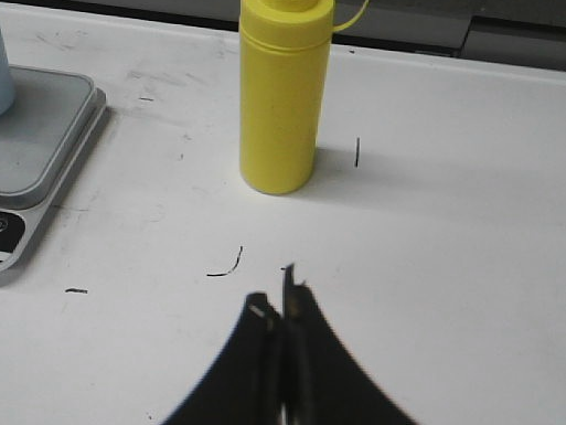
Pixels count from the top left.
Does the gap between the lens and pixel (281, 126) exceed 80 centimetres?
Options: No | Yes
No
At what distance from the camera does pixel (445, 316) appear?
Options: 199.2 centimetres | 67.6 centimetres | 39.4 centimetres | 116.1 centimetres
39.4 centimetres
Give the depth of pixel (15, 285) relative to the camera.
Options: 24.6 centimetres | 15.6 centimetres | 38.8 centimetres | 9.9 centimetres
38.8 centimetres
